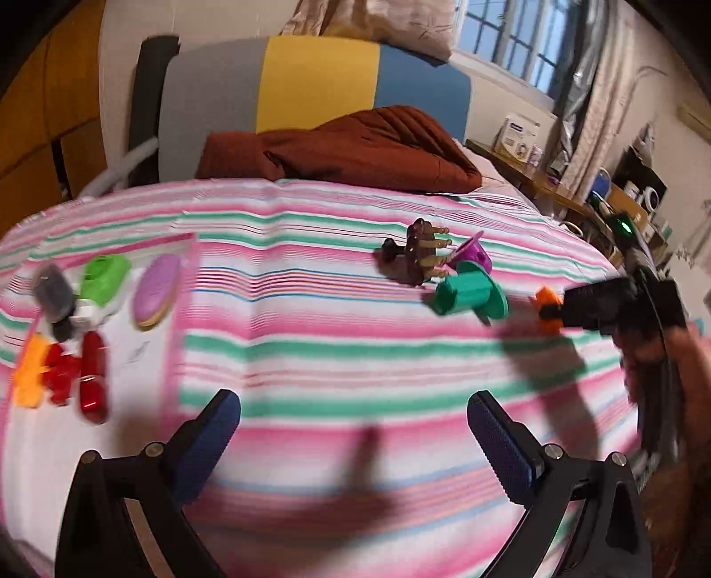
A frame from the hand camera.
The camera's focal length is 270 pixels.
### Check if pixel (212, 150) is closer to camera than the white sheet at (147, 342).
nope

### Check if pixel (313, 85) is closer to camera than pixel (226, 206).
nope

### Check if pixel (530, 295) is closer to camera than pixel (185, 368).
nope

